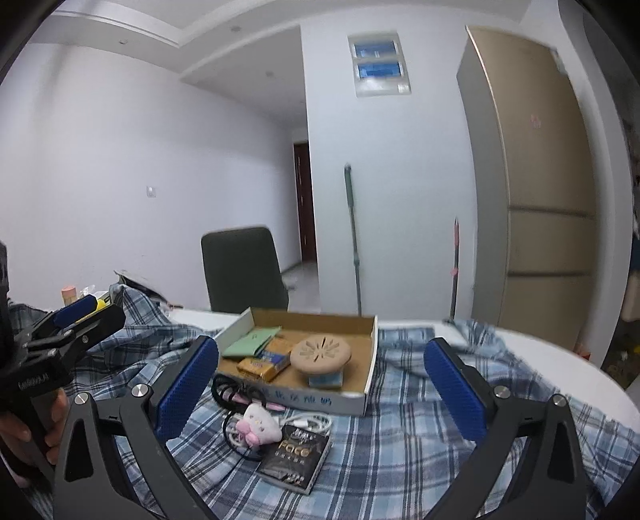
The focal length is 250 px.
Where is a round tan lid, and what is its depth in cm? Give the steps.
Position in the image: (319, 354)
Edges: (290, 354), (351, 354)
Span in the image = 351 - 290 = 61 px
True span: about 8.0 cm
Depth = focal length * true span / span in the image = 250 * 8.0 / 61 = 32.8 cm
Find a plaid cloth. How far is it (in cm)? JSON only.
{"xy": [394, 459], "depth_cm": 17.4}
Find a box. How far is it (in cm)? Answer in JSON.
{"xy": [290, 389], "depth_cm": 25.1}
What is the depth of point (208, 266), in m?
1.102
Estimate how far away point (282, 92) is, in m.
2.456
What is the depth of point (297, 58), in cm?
168.3
